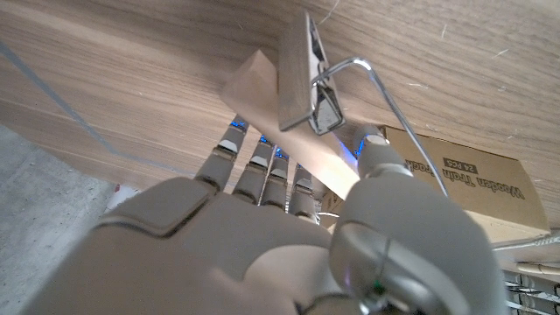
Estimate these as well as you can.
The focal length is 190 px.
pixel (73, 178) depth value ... 55.6 cm.
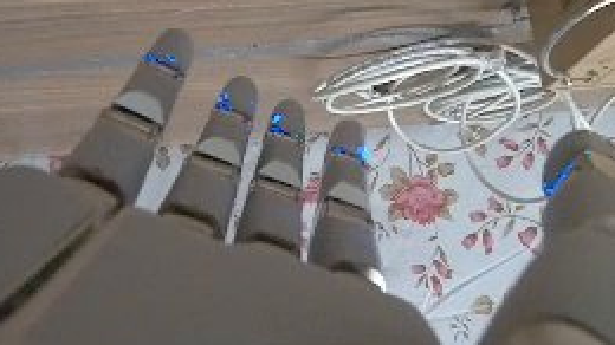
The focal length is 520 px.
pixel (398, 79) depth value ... 47.4 cm.
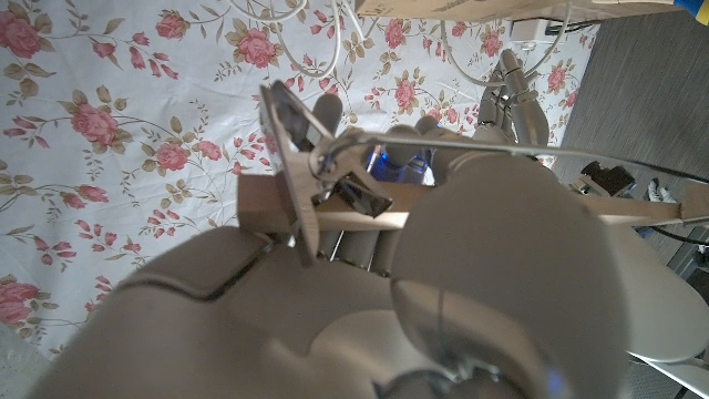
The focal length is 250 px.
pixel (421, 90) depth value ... 61.4 cm.
